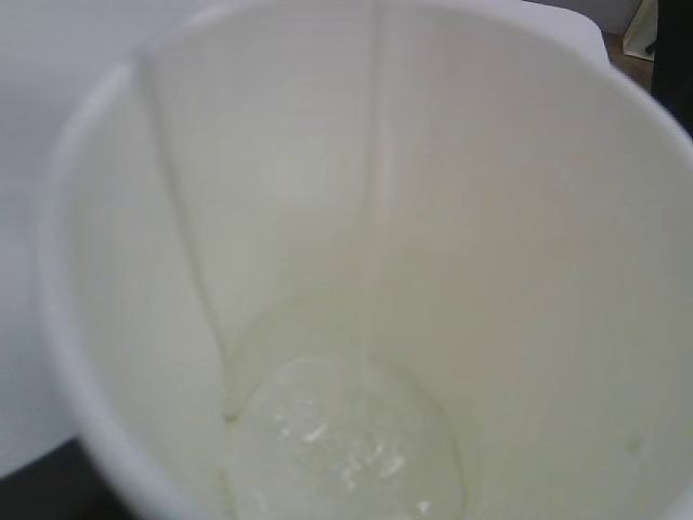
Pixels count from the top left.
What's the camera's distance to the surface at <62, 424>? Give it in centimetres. It's 18.6 cm away.
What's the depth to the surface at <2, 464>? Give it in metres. Maybe 0.175 m.
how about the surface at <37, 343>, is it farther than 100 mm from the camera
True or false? true
